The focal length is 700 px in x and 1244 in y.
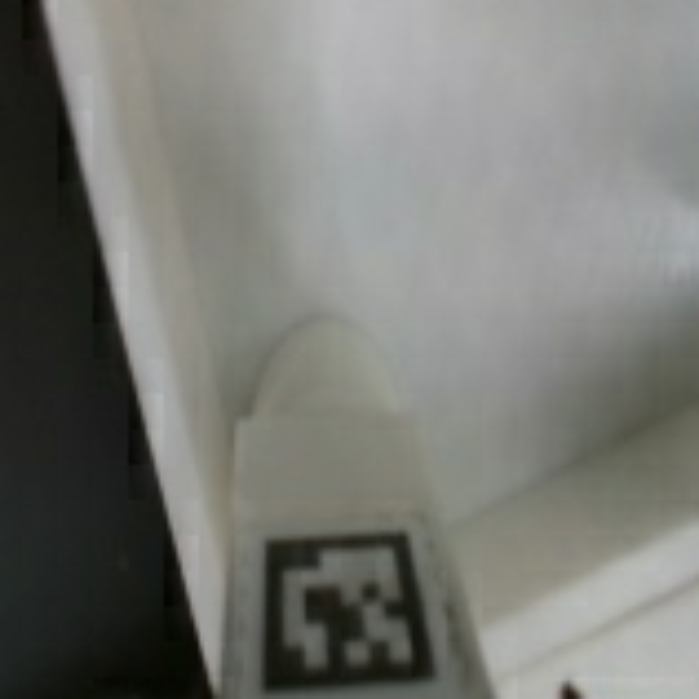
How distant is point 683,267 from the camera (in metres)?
0.144

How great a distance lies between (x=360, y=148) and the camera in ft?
0.453

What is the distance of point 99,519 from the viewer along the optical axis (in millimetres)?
152

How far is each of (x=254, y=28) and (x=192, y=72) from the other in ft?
0.042

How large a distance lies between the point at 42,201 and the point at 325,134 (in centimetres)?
5.7

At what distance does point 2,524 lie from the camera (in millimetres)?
151

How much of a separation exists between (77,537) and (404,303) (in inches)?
3.02

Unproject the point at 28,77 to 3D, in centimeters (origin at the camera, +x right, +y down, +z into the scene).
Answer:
(-6.2, -2.9, 13.6)

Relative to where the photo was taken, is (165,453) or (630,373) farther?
(630,373)

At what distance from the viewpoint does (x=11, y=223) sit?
0.140 metres

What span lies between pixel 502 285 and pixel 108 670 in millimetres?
100

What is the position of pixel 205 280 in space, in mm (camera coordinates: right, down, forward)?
(-29, -8, 141)

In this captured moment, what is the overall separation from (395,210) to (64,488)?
0.079 m

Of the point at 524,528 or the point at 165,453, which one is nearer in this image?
the point at 165,453

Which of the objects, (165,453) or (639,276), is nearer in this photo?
(165,453)

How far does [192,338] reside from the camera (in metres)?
0.133

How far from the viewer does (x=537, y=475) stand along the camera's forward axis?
151 mm

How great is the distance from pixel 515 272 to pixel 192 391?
66 millimetres

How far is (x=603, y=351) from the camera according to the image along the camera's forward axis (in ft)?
0.482

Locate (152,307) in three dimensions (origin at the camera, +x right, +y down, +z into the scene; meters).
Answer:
(-0.033, -0.004, 0.118)

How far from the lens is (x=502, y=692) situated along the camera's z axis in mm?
131
